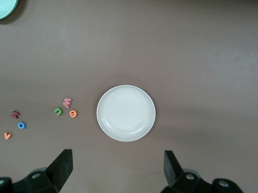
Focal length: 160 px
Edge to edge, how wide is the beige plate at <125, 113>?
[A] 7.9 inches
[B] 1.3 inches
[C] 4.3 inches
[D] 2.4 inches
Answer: A
